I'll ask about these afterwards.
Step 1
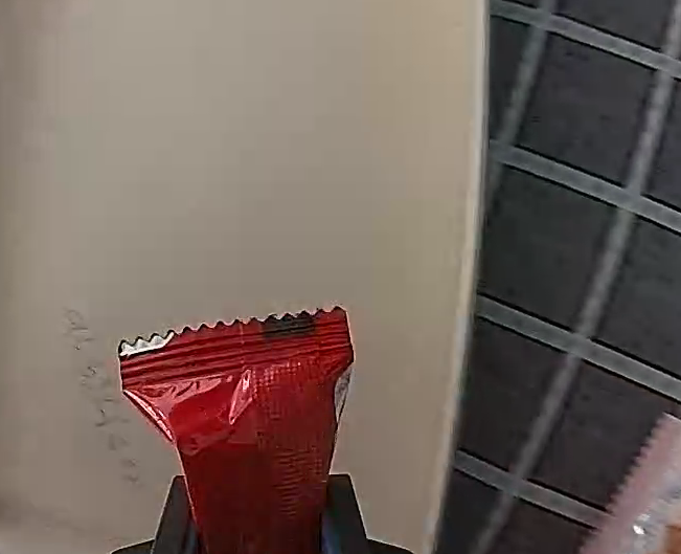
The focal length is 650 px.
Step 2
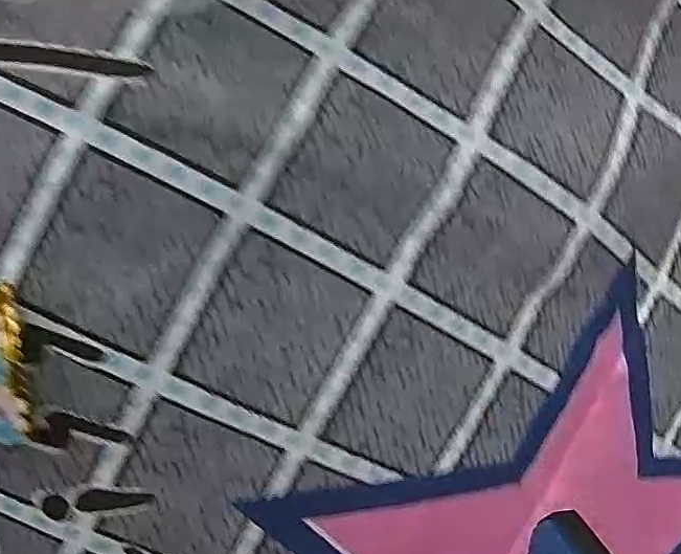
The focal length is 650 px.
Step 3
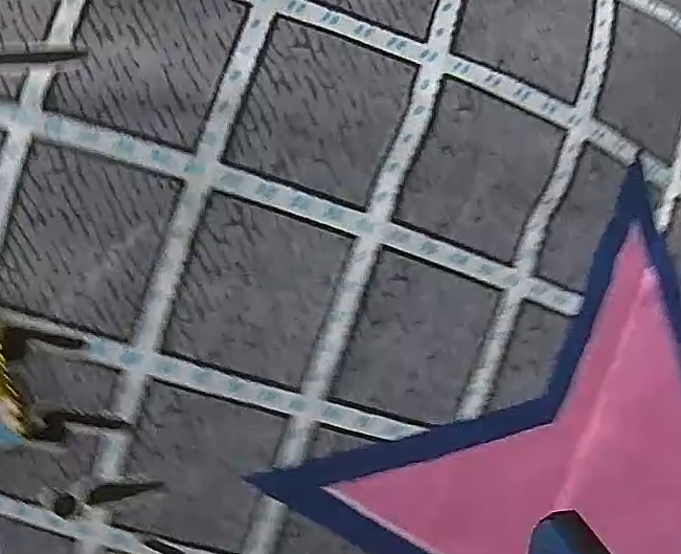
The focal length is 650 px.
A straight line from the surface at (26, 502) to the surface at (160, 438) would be 0.038 metres long.
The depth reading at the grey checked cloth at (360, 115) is 0.147 metres.
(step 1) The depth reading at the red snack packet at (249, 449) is 0.097 metres.
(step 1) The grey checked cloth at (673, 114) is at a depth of 0.238 metres.
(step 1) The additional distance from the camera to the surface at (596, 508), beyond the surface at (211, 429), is 0.149 metres.
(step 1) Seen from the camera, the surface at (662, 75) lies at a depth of 0.238 metres.
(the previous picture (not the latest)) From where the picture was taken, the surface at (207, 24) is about 0.131 metres away.
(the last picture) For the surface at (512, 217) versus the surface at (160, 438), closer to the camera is the surface at (160, 438).
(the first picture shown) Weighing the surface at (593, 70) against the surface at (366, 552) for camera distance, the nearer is the surface at (366, 552).
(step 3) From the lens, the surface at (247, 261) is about 0.144 metres away.
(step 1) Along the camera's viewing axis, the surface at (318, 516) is 0.099 metres out.
